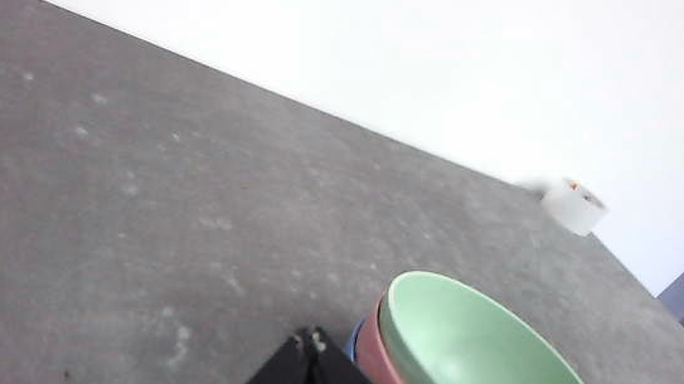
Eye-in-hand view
Prompt: Starting from the centre of the picture, which direction leads away from the green bowl at (488, 369), right or left?
Response: Left

Prompt: To move the green bowl at (488, 369) away from the middle of the image, do I slide it left or right?
Response: Right

